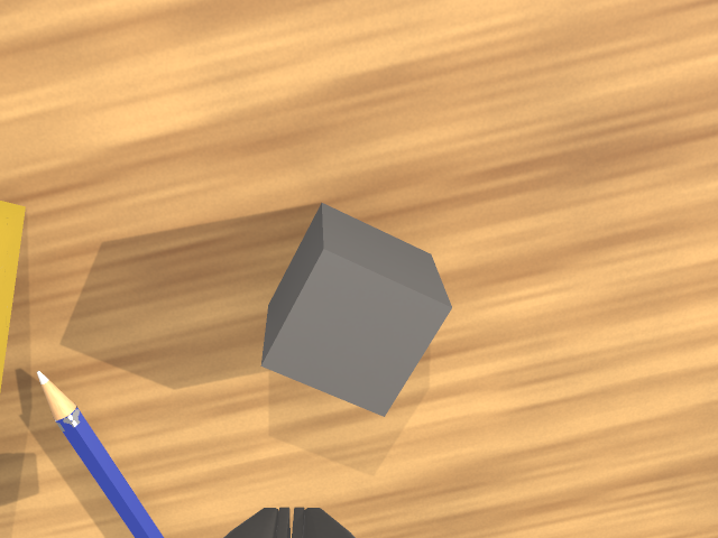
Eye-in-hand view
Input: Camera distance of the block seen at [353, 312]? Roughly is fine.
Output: 0.15 meters.
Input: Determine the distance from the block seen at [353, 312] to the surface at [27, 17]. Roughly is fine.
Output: 0.09 meters.
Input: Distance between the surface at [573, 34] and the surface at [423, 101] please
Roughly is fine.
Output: 0.04 meters.
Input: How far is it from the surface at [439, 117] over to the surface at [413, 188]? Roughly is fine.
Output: 0.02 meters.
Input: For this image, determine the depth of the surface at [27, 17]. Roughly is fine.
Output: 0.16 meters.
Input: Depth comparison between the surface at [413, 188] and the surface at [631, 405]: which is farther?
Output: The surface at [631, 405].
